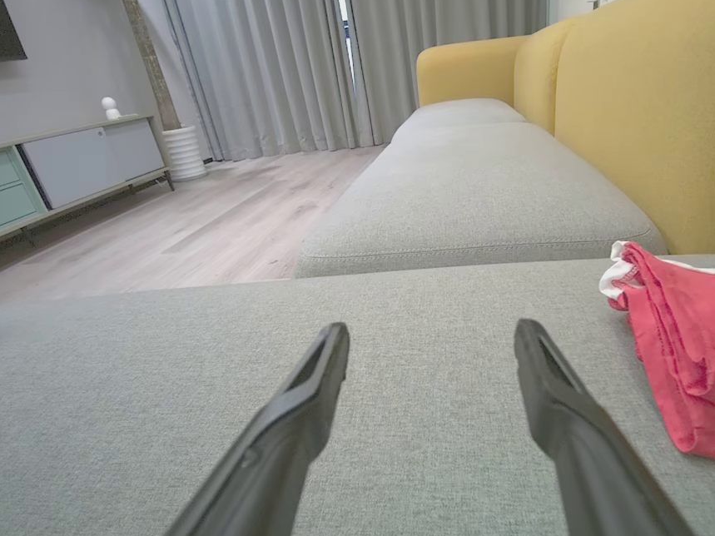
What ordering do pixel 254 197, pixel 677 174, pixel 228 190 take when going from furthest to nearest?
pixel 228 190 > pixel 254 197 > pixel 677 174

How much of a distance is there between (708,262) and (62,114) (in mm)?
3259

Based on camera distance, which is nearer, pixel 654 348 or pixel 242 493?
pixel 242 493

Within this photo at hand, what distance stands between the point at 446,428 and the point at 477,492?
41mm

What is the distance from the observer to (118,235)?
7.277 ft

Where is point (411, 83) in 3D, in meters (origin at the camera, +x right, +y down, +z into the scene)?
(0.440, -1.468, 3.368)

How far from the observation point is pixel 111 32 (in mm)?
3104

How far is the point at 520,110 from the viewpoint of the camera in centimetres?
201.8

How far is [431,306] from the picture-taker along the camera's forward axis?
33.9 cm

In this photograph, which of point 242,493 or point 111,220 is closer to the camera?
point 242,493

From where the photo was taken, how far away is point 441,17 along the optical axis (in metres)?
3.123

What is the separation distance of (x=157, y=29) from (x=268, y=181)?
165.6 centimetres

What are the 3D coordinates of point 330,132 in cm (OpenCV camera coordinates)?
(-21.0, -114.2, 367.5)

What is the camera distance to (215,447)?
23.8 centimetres

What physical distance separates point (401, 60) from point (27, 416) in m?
3.520

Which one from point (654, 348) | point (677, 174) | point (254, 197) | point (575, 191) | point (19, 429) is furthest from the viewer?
point (254, 197)

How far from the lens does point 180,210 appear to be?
2.485 m

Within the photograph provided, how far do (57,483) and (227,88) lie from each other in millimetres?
3943

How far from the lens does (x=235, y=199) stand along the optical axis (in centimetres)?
256.9

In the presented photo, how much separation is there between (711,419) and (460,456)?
0.402ft

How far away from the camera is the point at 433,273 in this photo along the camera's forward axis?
42.2 cm

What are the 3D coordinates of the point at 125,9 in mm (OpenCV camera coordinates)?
(-1591, -1788, 3210)

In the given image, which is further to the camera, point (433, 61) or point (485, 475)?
point (433, 61)
